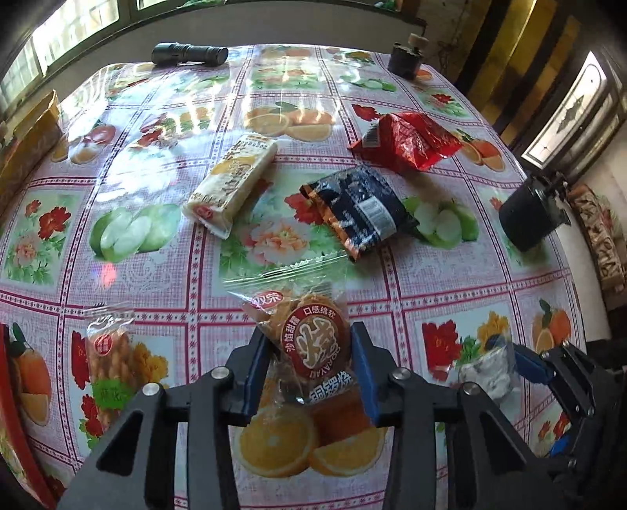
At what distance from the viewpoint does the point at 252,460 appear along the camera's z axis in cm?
9.6

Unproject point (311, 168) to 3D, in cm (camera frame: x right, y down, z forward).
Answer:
(0.0, -7.5, 17.7)

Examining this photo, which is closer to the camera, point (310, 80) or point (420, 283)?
point (420, 283)

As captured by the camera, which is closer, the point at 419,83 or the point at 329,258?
the point at 329,258

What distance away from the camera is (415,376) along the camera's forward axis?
7.4cm

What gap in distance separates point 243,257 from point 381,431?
0.429ft

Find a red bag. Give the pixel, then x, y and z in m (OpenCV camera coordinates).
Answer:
(407, 141), at (0.071, -0.090, 0.151)

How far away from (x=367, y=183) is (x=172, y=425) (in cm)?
16.8

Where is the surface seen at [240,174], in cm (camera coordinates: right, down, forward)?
(-4.6, -5.9, 14.4)

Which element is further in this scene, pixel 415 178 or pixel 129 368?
pixel 415 178

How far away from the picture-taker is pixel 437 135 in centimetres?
15.4

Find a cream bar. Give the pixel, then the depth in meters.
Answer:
(231, 181), 0.141 meters

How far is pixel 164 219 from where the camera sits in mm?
145

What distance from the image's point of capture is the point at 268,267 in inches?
5.53

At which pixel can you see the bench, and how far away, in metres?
(392, 283), 0.146 metres

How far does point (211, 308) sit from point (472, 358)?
0.560ft

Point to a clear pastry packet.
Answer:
(309, 345)

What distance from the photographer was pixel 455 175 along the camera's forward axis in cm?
20.0

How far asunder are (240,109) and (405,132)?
6.52 inches

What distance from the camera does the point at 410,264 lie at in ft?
0.50

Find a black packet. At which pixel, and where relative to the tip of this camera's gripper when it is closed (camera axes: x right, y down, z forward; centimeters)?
(359, 209), offset (3.0, -6.8, 1.2)

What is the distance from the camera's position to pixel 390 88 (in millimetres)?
267
